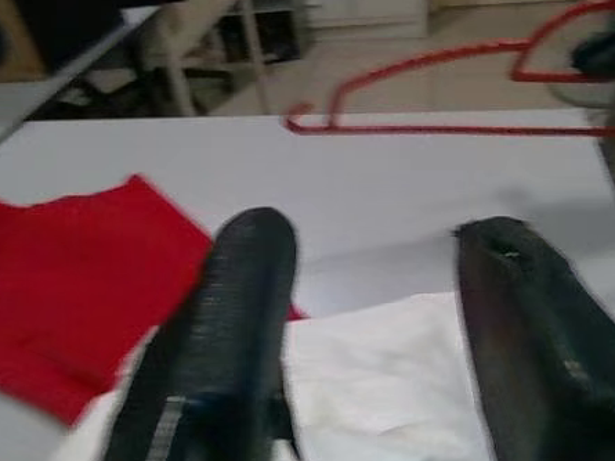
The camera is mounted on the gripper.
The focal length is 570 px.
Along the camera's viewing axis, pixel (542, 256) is 77 millimeters out.
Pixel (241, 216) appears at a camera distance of 97 millimeters.
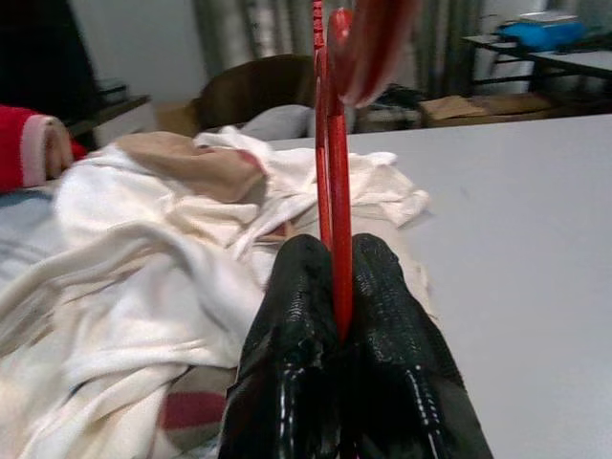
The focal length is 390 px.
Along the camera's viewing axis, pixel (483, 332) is 265 millimeters out.
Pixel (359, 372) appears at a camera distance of 62 millimeters.
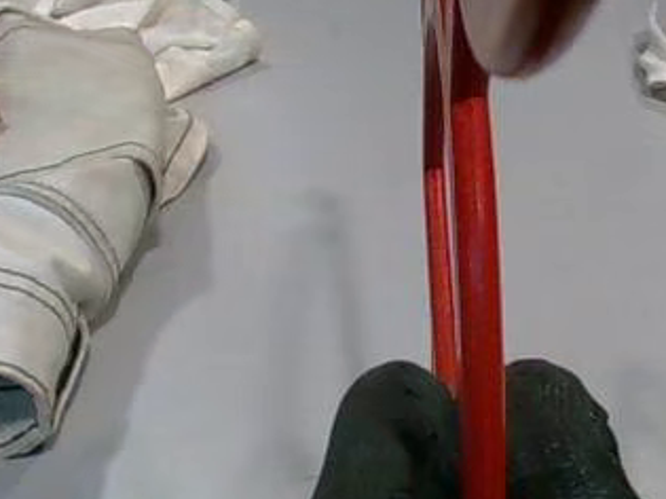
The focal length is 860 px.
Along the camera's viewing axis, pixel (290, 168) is 398 millimeters out.
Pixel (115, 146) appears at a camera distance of 330 millimeters.
